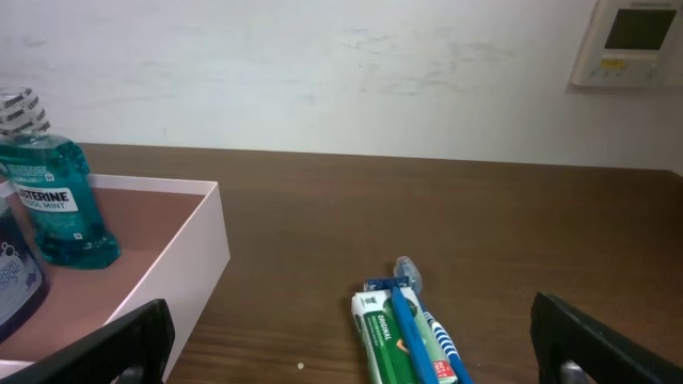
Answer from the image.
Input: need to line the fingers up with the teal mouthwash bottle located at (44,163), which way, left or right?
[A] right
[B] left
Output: B
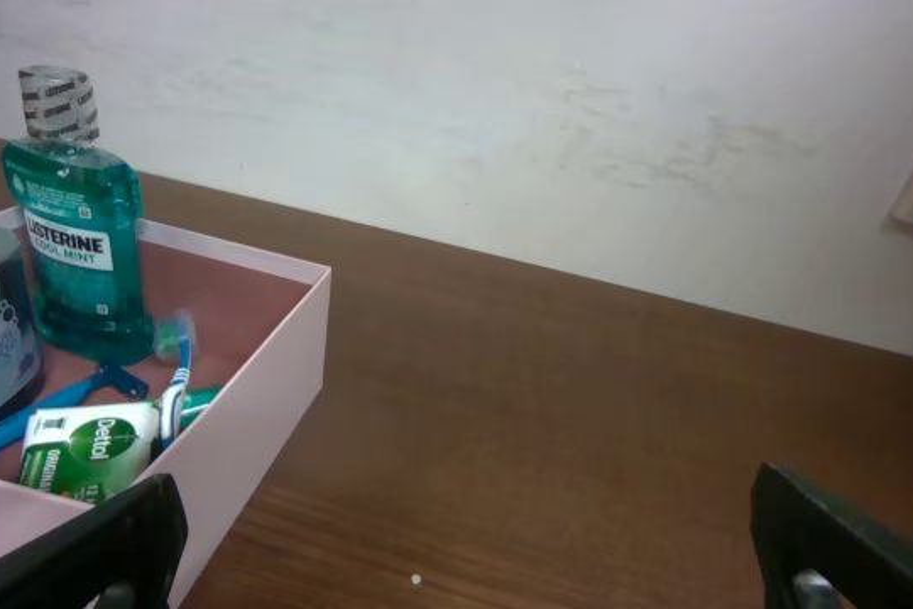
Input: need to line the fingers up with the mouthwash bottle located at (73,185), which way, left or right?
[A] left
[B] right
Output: A
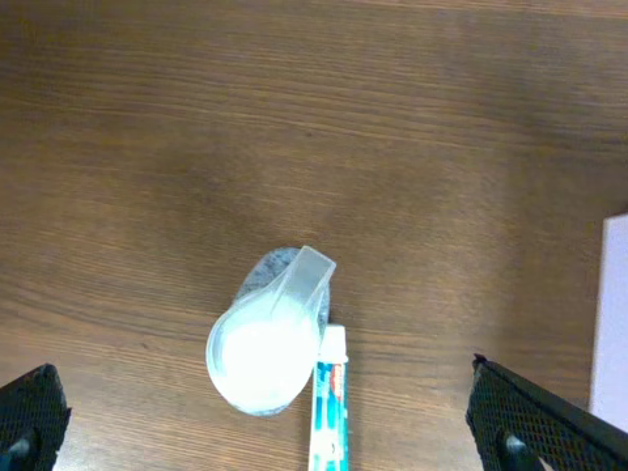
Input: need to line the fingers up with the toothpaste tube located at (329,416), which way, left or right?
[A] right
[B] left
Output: A
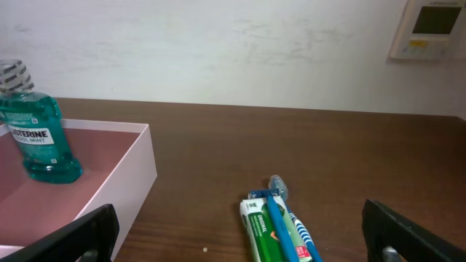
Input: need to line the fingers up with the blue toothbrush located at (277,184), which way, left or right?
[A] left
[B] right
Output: B
